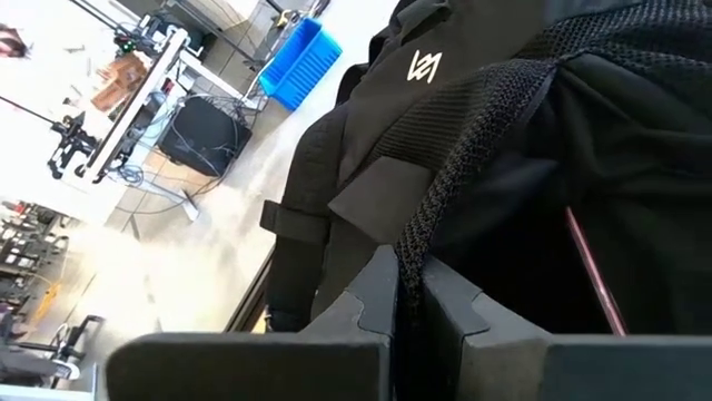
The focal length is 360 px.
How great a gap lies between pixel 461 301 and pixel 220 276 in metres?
2.121

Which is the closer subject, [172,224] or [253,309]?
[253,309]

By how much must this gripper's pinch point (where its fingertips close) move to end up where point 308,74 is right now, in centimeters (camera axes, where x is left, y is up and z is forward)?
(34.7, 88.4, 228.8)

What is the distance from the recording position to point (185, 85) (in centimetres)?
280.8

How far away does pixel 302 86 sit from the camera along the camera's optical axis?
95.19 inches

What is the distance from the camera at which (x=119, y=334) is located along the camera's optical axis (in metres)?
2.562

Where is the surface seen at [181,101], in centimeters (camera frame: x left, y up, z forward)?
(128.6, 73.9, 259.5)

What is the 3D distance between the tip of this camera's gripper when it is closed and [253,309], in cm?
42.5

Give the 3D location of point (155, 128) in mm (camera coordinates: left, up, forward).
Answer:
(1508, 556, 2641)

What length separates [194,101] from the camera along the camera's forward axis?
254.8 cm

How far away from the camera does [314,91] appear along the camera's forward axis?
2.396m

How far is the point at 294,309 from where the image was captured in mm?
383

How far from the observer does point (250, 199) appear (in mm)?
2225

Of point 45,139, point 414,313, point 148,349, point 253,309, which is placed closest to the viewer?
point 148,349

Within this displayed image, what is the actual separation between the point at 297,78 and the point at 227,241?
114.7cm

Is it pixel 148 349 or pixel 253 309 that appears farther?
pixel 253 309

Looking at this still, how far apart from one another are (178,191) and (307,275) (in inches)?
119.41

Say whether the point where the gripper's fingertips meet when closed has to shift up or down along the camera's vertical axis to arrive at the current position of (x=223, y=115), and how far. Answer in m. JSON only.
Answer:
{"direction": "up", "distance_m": 0.675}

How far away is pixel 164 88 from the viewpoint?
8.648 ft

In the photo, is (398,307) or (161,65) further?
(161,65)

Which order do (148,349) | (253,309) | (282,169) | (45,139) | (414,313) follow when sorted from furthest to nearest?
(45,139) → (282,169) → (253,309) → (414,313) → (148,349)

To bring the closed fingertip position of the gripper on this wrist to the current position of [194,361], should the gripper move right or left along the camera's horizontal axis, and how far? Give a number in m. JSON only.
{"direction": "left", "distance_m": 0.026}

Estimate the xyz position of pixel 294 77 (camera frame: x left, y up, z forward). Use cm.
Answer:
(43.1, 83.8, 238.2)

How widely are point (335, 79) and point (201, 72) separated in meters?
1.253

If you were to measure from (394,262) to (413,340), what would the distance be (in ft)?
0.064

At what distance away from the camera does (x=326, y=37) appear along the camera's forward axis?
2.351m

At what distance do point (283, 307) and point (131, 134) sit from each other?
9.124ft
